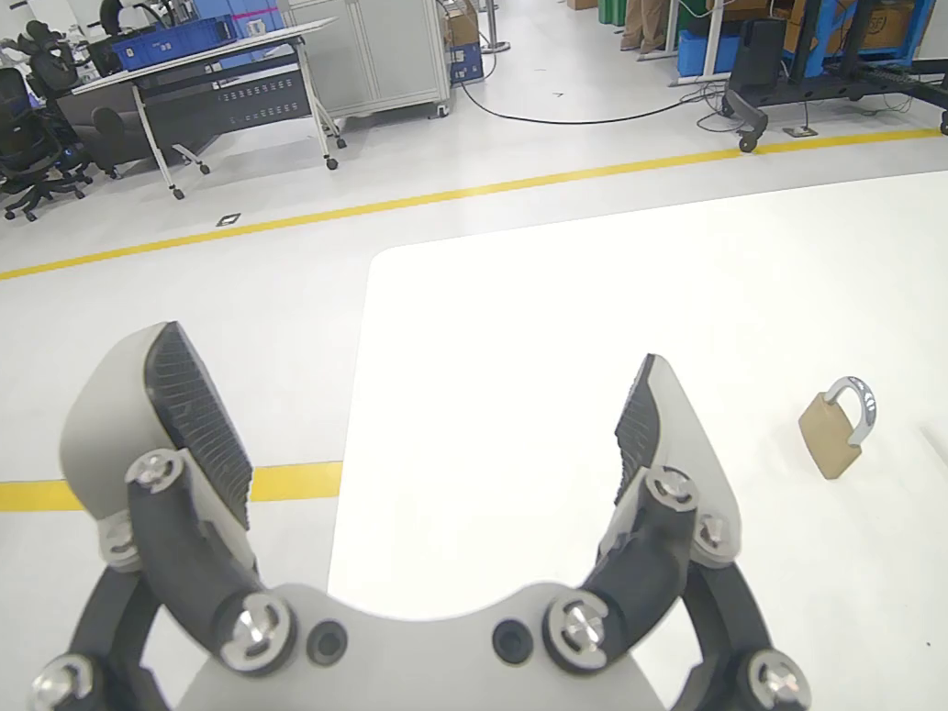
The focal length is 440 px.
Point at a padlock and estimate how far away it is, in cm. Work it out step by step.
Position in the image: (833, 430)
Endpoints: (812, 401), (861, 444)
Size in the image = √((861 − 812)² + (444 − 401)²) = 65 px
Actual size ≈ 3.8 cm
Distance = focal length × actual size / size in the image = 440 × 3.8 / 65 = 25.7 cm
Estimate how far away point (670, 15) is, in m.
3.09
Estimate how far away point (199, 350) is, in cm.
161.4
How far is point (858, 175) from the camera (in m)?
1.66
